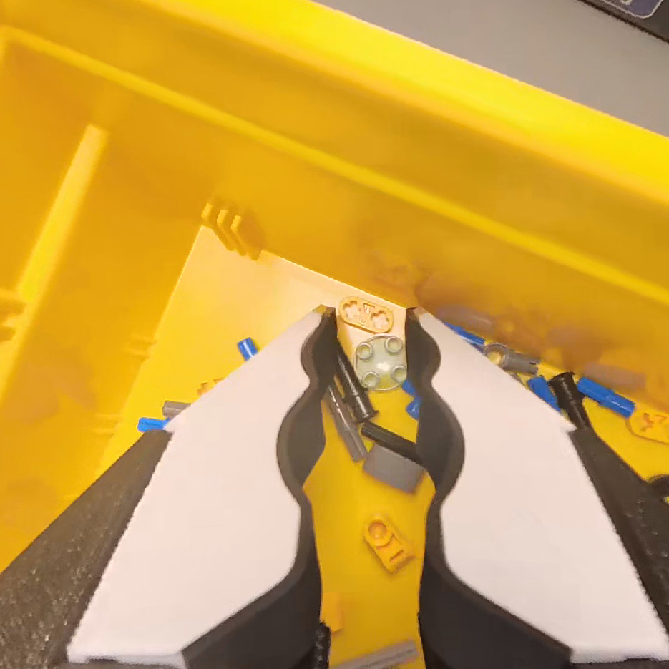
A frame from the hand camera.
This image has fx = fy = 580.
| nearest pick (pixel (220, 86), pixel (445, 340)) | Pixel (220, 86). |
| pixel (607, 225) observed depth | 7.1 cm. |
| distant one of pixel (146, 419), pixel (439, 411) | Pixel (146, 419). |
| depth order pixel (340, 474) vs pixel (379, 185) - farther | Pixel (340, 474). |
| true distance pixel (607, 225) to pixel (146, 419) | 13.3 cm. |
